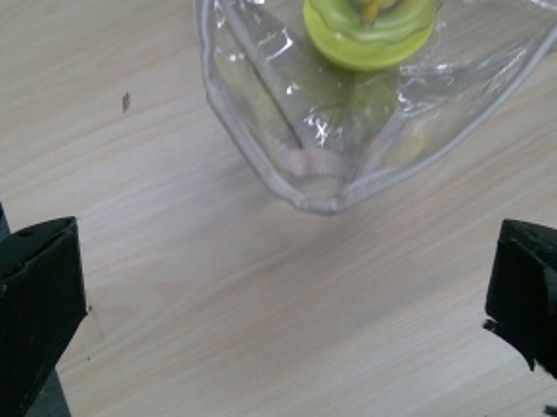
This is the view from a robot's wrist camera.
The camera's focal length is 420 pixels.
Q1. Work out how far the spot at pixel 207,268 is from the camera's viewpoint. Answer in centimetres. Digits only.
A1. 27.8

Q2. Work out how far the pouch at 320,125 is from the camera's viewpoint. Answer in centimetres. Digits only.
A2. 30.3

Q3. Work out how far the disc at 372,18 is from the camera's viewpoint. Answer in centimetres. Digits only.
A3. 26.8

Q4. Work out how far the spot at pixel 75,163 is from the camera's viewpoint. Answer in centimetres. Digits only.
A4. 29.3

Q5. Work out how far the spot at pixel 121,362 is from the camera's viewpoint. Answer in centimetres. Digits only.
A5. 26.1

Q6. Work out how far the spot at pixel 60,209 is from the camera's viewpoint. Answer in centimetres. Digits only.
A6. 28.5

